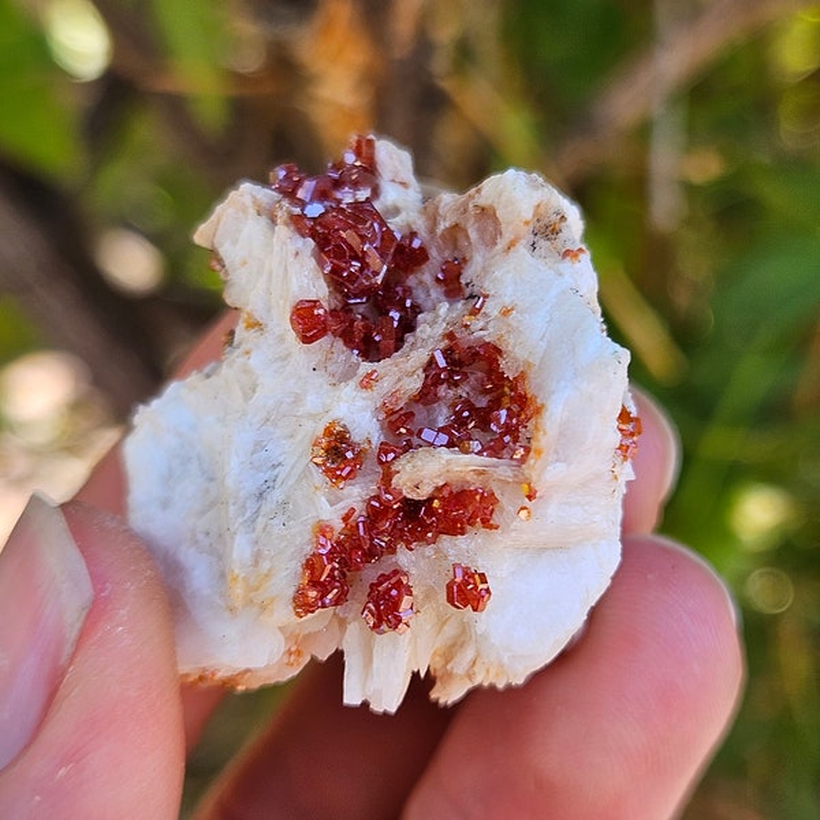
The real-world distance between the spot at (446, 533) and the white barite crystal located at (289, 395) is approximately 16 mm.
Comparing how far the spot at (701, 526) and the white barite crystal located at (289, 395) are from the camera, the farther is the spot at (701, 526).
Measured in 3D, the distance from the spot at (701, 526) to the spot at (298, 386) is 70 mm.
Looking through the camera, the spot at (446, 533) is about 106 mm away.
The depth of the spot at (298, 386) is 109 mm.
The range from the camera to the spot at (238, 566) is 107 mm.
